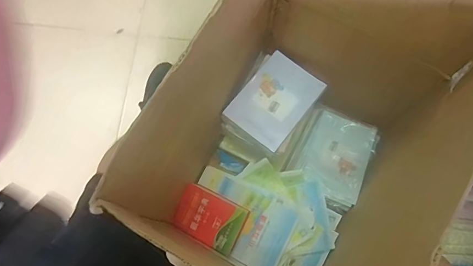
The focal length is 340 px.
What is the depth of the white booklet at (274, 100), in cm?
67.2
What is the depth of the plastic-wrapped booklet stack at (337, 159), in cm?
75.2
